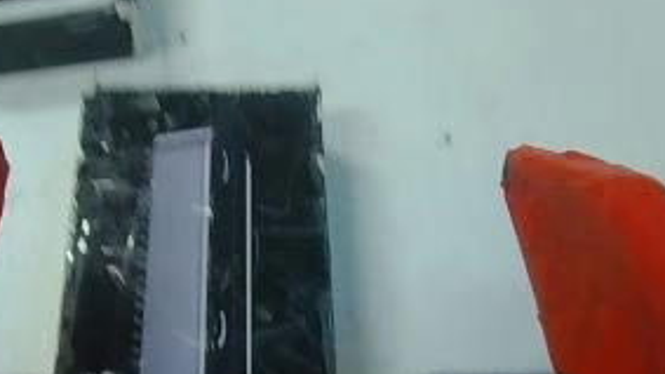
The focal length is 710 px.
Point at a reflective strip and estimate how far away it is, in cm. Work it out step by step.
Pixel: (175, 274)
Endpoints: (146, 279), (207, 283)
Span in pixels = √((207 − 146)² + (283 − 279)²) = 61 px
True span ≈ 1.2 cm
Depth = focal length × true span / span in pixels = 710 × 1.2 / 61 = 14.0 cm
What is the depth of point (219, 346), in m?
0.138
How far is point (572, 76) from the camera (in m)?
0.191
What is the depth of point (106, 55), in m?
0.188
